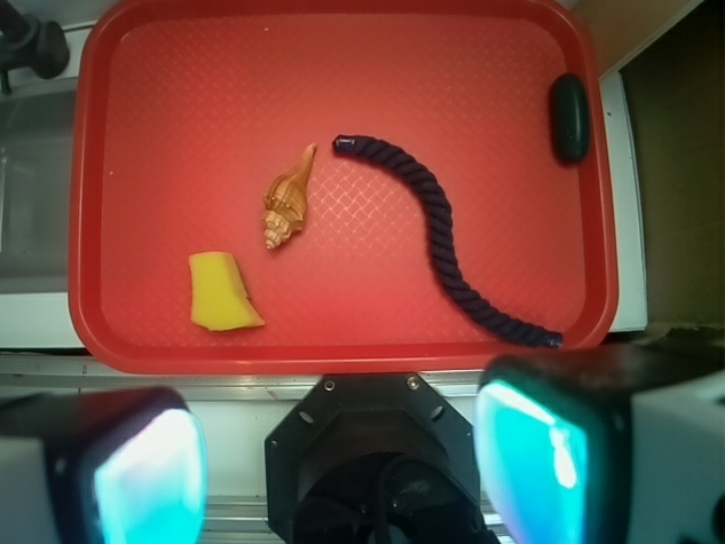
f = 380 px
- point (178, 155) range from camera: 27.8 cm.
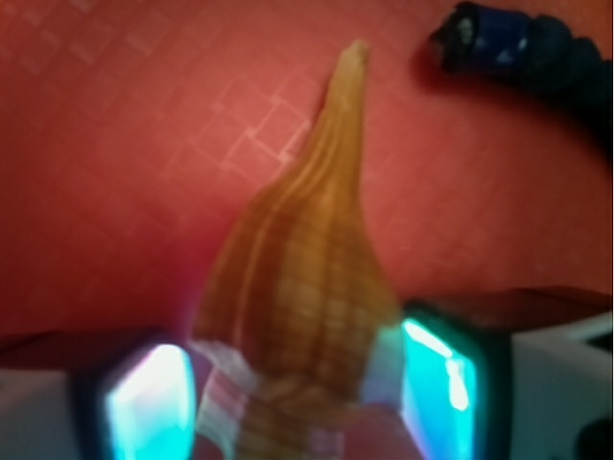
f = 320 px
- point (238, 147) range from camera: 6.4 cm.
